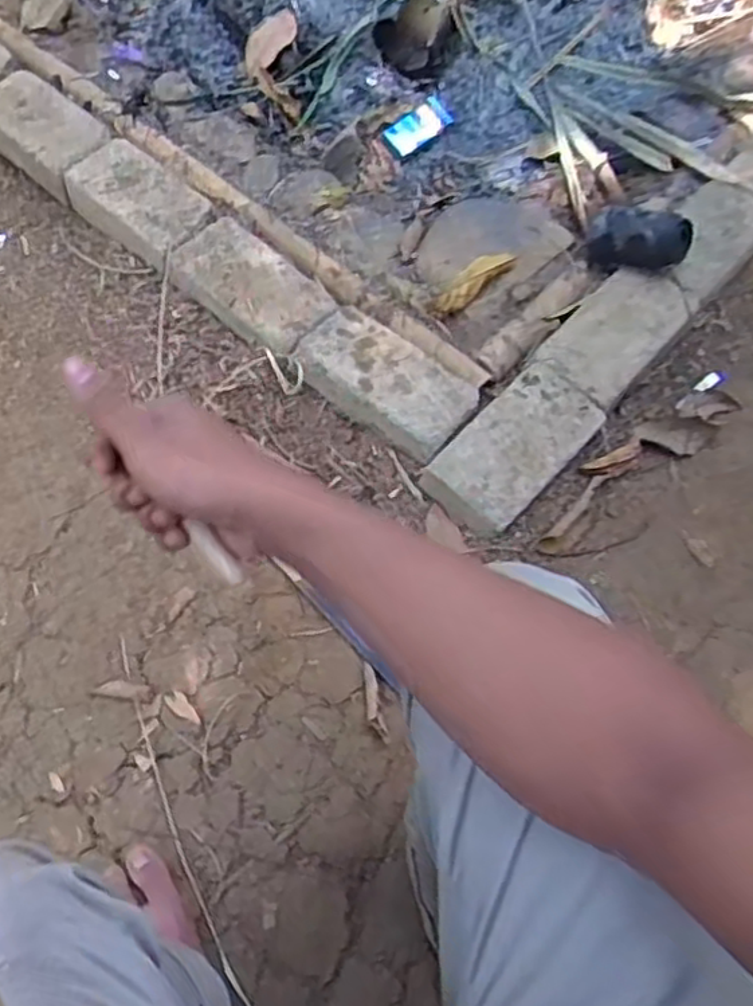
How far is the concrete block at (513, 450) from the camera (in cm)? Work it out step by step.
Edge pixels: (575, 386), (449, 516)
Actual span: about 20.3 cm
Span in the image = sqrt((575 - 449)^2 + (516 - 386)^2) = 181 px
Focal length: about 850 px
Distance = focal length * actual span / span in the image = 850 * 20.3 / 181 = 95.3 cm
